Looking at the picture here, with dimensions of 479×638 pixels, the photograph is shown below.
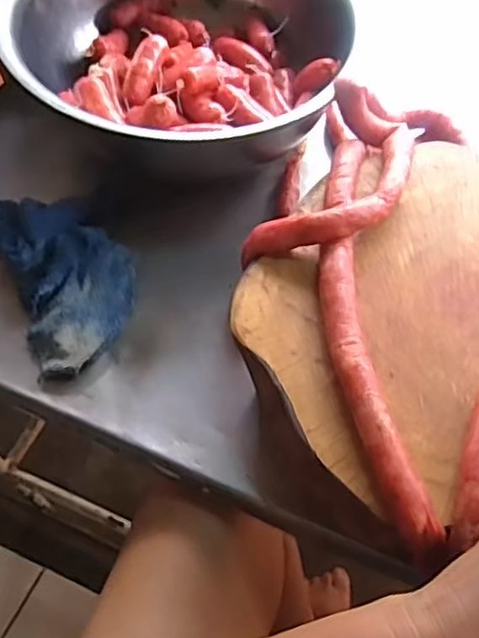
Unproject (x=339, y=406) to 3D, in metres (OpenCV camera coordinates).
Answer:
(0.075, 0.065, 0.459)

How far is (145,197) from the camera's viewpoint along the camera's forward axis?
0.674m

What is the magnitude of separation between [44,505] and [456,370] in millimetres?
908

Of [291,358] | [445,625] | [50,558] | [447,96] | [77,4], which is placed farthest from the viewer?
[50,558]

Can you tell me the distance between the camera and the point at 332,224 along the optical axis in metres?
0.509

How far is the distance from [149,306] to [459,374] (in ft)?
1.008

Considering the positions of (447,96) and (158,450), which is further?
(447,96)

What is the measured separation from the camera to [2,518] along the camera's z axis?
3.812 feet

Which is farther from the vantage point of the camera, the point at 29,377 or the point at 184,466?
the point at 29,377

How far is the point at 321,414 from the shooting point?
45.6cm

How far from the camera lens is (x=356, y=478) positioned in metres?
0.428

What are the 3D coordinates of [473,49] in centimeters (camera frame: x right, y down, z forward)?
(31.8, -36.5, 84.1)

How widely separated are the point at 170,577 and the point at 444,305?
0.316 m

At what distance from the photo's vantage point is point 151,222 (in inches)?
26.79

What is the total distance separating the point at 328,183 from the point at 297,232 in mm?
82

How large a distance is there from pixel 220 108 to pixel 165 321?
21.8 cm

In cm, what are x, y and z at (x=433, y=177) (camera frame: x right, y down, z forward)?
(18.3, -13.3, 58.5)

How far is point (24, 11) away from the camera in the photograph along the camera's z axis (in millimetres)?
670

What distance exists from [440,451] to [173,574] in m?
0.241

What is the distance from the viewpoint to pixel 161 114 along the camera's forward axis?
600 mm

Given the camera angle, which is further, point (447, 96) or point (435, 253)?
point (447, 96)

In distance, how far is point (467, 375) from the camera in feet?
1.545

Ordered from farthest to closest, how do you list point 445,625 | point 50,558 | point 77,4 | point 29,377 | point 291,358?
point 50,558 > point 77,4 > point 29,377 > point 291,358 > point 445,625
